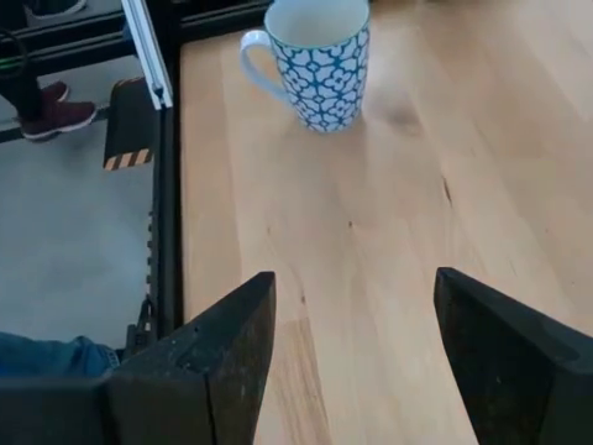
Depth estimate for the spot at (356,289), please. 0.305 m.
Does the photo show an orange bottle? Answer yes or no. No.
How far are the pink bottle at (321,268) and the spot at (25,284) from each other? The camera can't see the pink bottle from here.
In this picture, how far from the camera is the blue-and-white patterned mug? 0.302 m.
